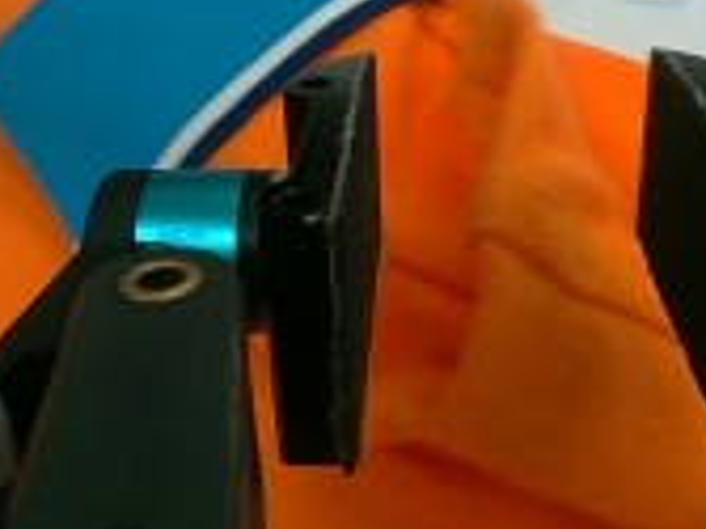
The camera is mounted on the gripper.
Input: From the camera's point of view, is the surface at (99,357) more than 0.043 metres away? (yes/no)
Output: yes
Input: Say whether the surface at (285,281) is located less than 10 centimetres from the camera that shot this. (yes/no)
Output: yes
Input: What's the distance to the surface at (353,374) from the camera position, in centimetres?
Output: 9.1 centimetres
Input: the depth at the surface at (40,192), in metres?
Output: 0.215 metres
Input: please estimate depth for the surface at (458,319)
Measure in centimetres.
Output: 17.5 centimetres
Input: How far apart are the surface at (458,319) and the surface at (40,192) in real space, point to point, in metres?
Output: 0.103 metres
